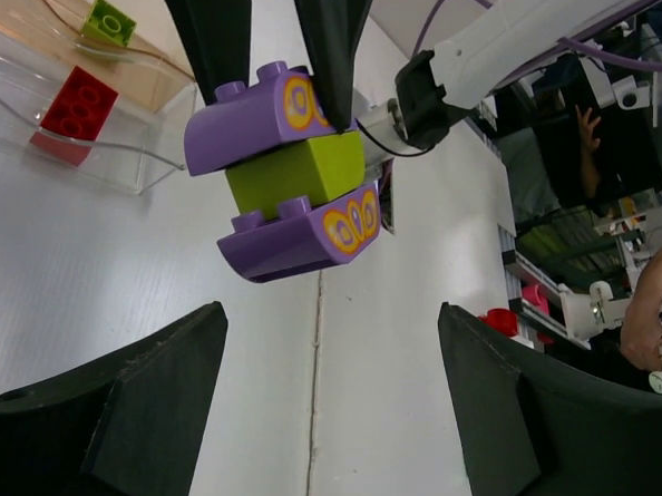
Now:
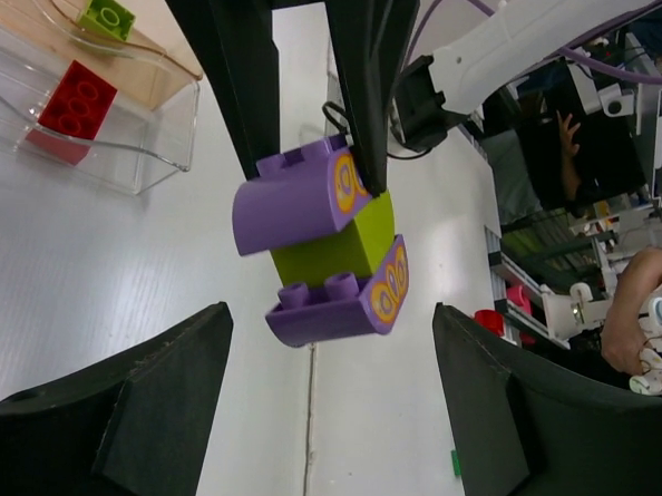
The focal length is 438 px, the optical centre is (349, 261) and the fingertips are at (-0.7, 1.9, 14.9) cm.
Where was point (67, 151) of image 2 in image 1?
[69, 152]
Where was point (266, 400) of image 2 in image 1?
[268, 397]
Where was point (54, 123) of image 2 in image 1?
[56, 125]
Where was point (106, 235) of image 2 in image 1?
[108, 234]
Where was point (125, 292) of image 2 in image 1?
[127, 289]
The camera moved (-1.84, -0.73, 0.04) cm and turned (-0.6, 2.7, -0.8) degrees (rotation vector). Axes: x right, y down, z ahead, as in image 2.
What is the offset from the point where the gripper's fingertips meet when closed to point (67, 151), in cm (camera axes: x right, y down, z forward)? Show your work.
In image 1: (69, 152)
Lens distortion: small
Corrected for the turn = (69, 152) rotated by (0.6, -2.7, 0.8) degrees = (40, 139)
Parallax in x = 40 - 67 = -27 px
Pixels from centre = 40 - 349 = -309 px
Depth = (focal length * move right - pixels from centre * move ahead) / parallax = (438 * (-1.84) - (-309) * 0.04) / (-27) = (-805.92 - (-12.36)) / (-27) = -793.56 / (-27) = 29.4 cm
Right of the camera ~ -19.2 cm
Down from the camera ~ -7.5 cm
From the fingertips = (right, down, depth) - fingertips = (-19.2, -7.5, 29.4) - (-0.7, 1.9, 14.9) = (-18.5, -9.4, 14.5) cm
Would the fingertips close on that exact spot? no
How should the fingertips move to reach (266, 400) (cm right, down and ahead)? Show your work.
In image 1: (268, 397)
Lens distortion: small
Corrected for the turn = (268, 397) rotated by (0.6, -2.7, 0.8) degrees = (245, 392)
Parallax in x = 245 - 266 = -21 px
Pixels from centre = 245 - 349 = -104 px
Depth = (focal length * move right - pixels from centre * move ahead) / parallax = (438 * (-1.84) - (-104) * 0.04) / (-21) = (-805.92 - (-4.16)) / (-21) = -801.76 / (-21) = 38.2 cm
Right of the camera = (x - centre x) * depth / focal length = (266 - 349) * 38.2 / 438 = -7.2 cm
Down from the camera = (y - centre y) * depth / focal length = (400 - 261) * 38.2 / 438 = 12.1 cm
From the fingertips = (right, down, depth) - fingertips = (-7.2, 12.1, 38.2) - (-0.7, 1.9, 14.9) = (-6.5, 10.2, 23.3) cm
Would the fingertips close on that exact spot? no
